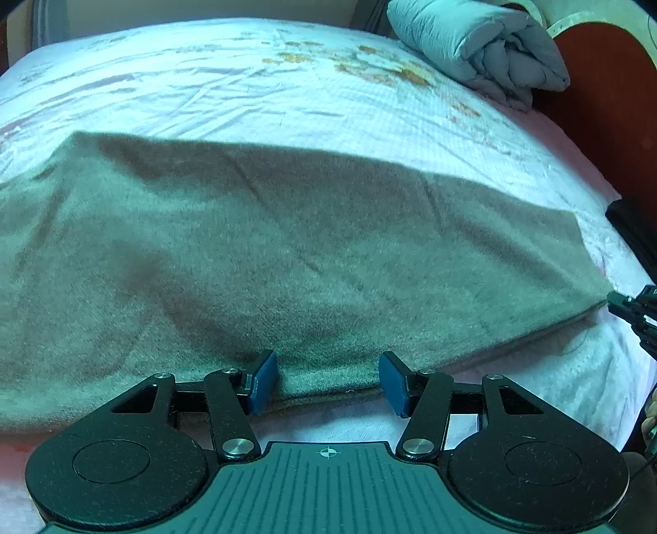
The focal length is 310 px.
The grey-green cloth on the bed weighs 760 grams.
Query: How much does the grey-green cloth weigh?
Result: 760 grams
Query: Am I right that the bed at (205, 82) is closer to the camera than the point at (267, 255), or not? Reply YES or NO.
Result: NO.
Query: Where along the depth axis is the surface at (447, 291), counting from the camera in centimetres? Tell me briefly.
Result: Its depth is about 20.4 centimeters.
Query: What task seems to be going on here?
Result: Someone seems to be spreading out or folding a cloth on a bed.
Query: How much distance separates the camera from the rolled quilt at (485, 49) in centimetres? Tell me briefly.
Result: 59.0 centimeters or so.
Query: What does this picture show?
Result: A black gripper with two blue-tipped fingers is in front of a bed with a grey-green cloth spread across it and a pale blue bundle of bedding near the far edge.
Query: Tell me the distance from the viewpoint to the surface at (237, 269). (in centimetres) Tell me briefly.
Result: I'd say 17.3 centimeters.
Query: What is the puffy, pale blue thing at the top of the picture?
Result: A rolled-up quilt
